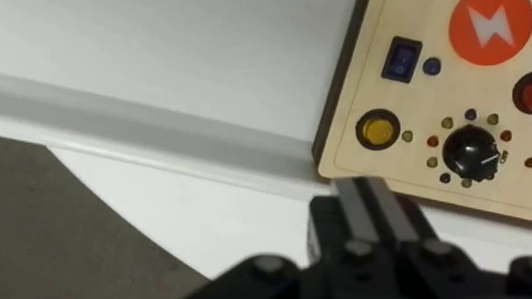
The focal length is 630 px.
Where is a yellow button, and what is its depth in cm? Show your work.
Position in the image: (379, 130)
Edges: (355, 130), (399, 130)
Apparent size = 399 - 355 = 44 px
Real size ~ 2.3 cm
Distance from the camera = focal length * real size / apparent size = 630 * 2.3 / 44 = 32.9 cm
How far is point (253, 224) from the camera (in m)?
0.389
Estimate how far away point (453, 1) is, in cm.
30.3
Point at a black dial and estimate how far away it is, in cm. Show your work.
Position in the image: (471, 153)
Edges: (443, 147), (499, 158)
Apparent size = sqrt((499 - 443)**2 + (158 - 147)**2) = 57 px
Real size ~ 2.8 cm
Distance from the camera = focal length * real size / apparent size = 630 * 2.8 / 57 = 30.9 cm
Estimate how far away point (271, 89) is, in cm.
35.0
